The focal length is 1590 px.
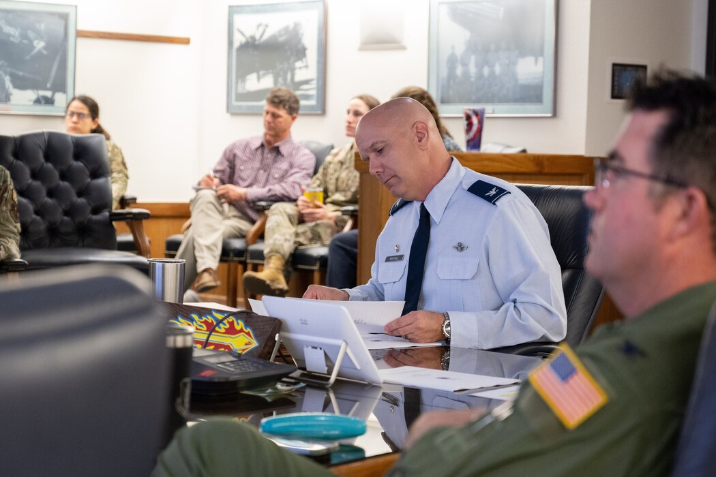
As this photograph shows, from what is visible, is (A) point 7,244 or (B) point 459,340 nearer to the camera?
(B) point 459,340

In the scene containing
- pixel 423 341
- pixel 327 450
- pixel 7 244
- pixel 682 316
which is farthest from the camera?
pixel 7 244

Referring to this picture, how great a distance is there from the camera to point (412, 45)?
11.2 m

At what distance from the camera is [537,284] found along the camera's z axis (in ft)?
12.4

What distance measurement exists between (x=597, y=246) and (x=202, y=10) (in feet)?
38.4

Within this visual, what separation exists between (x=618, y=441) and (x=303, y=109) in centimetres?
1086

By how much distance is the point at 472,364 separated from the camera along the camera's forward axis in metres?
3.21

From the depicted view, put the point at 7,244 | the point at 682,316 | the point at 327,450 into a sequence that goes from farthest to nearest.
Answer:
1. the point at 7,244
2. the point at 327,450
3. the point at 682,316

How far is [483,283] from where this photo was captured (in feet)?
13.0

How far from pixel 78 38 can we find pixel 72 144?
3500mm

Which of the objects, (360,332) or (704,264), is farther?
(360,332)

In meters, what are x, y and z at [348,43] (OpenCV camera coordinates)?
(-0.07, -1.44, 11.82)

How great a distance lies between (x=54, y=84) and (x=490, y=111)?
3.68 metres

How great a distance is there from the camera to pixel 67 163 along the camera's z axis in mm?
9127

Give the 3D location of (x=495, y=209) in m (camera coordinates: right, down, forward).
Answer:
(0.35, -0.07, 4.02)

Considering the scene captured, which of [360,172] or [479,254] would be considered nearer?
[479,254]

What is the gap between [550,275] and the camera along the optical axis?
3.83 metres

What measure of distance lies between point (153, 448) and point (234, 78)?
38.8 ft

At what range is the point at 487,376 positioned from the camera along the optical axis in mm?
2937

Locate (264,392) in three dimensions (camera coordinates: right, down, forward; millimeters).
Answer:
(-156, 256, 2655)

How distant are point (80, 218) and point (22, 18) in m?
3.57

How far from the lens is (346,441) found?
2.16 meters

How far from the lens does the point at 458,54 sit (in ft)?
35.5
